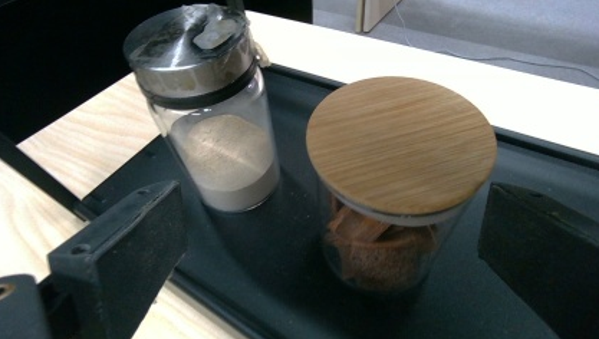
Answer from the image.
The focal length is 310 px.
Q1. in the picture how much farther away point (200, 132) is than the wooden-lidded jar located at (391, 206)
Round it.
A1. ~5 cm

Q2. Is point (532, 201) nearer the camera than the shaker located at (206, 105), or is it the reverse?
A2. point (532, 201)

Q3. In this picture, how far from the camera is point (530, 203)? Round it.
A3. ~8 cm

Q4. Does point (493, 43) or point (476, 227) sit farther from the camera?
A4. point (493, 43)

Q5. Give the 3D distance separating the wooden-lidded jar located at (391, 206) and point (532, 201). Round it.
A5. ~4 cm

